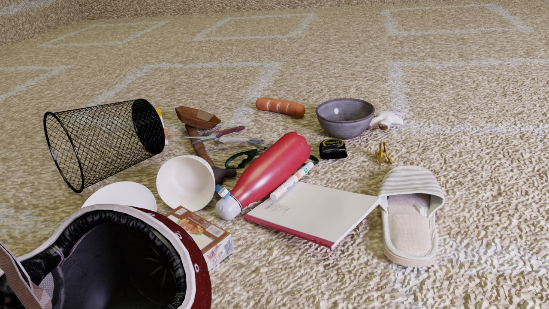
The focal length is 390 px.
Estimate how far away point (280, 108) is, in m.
1.128
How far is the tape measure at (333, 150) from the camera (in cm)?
90.7
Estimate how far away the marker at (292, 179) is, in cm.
80.8
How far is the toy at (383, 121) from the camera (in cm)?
101.6
